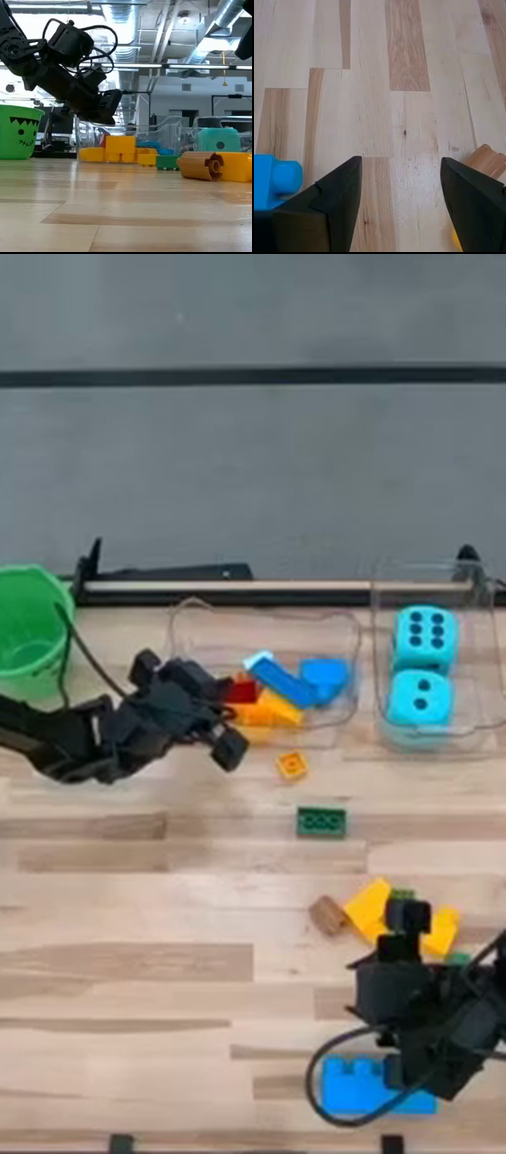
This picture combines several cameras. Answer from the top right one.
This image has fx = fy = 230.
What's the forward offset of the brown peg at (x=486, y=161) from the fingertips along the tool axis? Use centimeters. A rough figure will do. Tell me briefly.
To be level with the brown peg at (x=486, y=161), the gripper must still advance 9 cm.
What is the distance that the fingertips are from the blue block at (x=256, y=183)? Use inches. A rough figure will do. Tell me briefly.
The gap between the jaw tips and the blue block at (x=256, y=183) is about 5 in.
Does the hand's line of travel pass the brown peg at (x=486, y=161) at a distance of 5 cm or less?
no
